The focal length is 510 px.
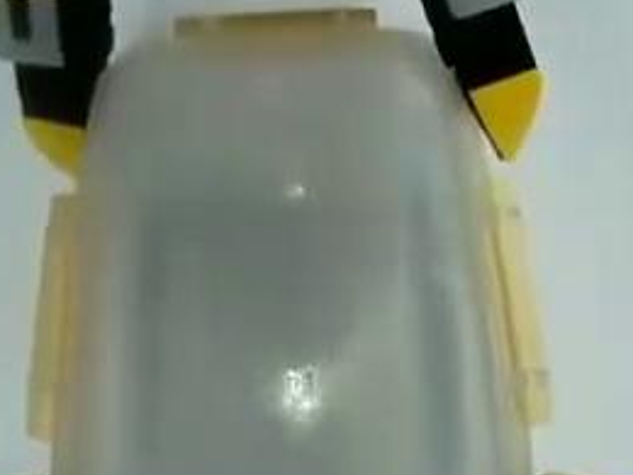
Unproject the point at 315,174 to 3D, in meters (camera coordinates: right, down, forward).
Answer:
(0.000, -0.015, 0.120)

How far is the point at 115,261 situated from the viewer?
114 millimetres

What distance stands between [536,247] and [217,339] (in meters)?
0.145

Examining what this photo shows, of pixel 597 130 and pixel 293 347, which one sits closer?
pixel 293 347

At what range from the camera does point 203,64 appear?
134mm

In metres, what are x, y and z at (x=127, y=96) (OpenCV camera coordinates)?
(-0.051, -0.038, 0.129)

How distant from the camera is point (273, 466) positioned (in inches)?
3.89

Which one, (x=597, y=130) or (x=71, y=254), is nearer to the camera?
(x=71, y=254)

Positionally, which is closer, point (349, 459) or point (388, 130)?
point (349, 459)

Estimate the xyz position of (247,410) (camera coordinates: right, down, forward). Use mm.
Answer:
(-14, 36, 103)

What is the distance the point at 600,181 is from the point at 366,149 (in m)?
0.148

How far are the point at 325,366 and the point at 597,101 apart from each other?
21.3 centimetres

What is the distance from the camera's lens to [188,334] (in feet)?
0.356

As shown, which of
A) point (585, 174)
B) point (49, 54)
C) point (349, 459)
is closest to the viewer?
point (349, 459)

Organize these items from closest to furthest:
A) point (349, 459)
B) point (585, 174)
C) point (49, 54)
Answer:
point (349, 459)
point (49, 54)
point (585, 174)

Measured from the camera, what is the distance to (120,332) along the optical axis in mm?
108

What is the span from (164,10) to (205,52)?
13.7 cm

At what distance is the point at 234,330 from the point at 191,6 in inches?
8.03

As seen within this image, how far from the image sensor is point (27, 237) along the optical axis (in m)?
0.195

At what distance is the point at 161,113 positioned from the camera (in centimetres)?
12.7

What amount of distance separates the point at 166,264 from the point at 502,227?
0.082 m

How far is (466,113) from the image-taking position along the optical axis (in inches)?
5.25

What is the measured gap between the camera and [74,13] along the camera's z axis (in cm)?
11.5
